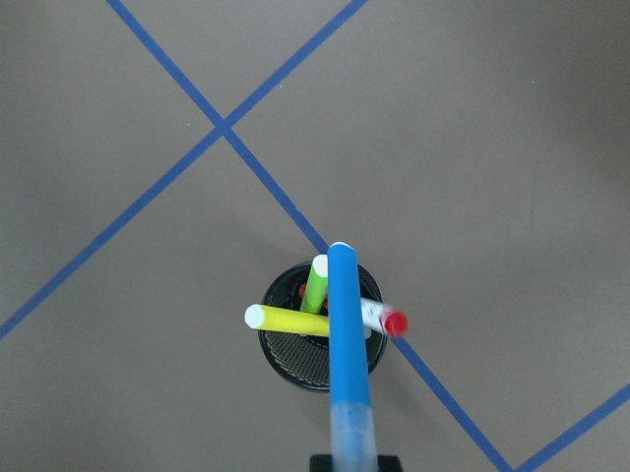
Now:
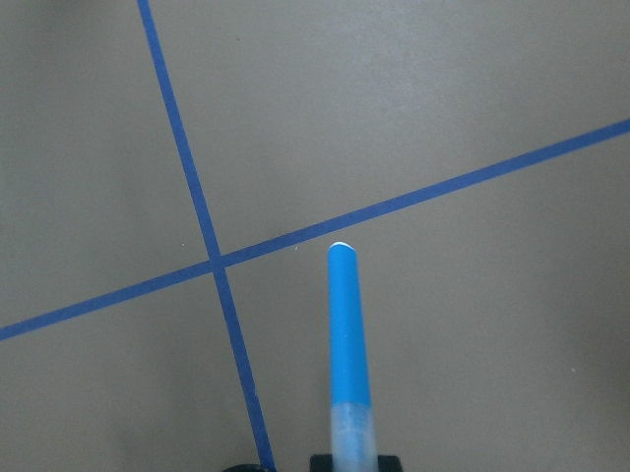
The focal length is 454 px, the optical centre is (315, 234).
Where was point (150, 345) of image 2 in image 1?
[200, 212]
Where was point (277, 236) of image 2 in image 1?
[261, 83]
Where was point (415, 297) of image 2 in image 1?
[391, 82]
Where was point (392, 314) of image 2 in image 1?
[378, 103]
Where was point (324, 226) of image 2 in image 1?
[296, 58]
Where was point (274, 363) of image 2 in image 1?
[302, 181]
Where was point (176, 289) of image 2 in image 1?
[200, 161]
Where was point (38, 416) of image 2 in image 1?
[140, 301]
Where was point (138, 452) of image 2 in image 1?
[229, 291]
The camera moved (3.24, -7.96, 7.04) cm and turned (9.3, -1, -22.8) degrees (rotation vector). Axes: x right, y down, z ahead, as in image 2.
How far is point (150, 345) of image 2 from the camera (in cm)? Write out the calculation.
Same point in image 1: (200, 212)
Lens distortion: small
With the camera's turn undone = (200, 212) rotated by (-9.3, 1, 22.8) degrees = (211, 243)
Parallax in y = 243 - 345 = -102 px
Pixels from centre = 243 - 234 = 9 px
Depth = (focal length * move down - pixels from centre * move ahead) / parallax = (454 * (-7.96) - 9 * 7.04) / (-102) = (-3613.84 - 63.36) / (-102) = -3677.2 / (-102) = 36.1 cm
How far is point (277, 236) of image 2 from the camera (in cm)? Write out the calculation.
Same point in image 1: (261, 83)
Lens distortion: small
With the camera's turn undone = (261, 83) rotated by (-9.3, 1, 22.8) degrees = (317, 153)
Parallax in y = 153 - 236 = -83 px
Pixels from centre = 153 - 234 = -81 px
Depth = (focal length * move down - pixels from centre * move ahead) / parallax = (454 * (-7.96) - (-81) * 7.04) / (-83) = (-3613.84 - (-570.24)) / (-83) = -3043.6 / (-83) = 36.7 cm
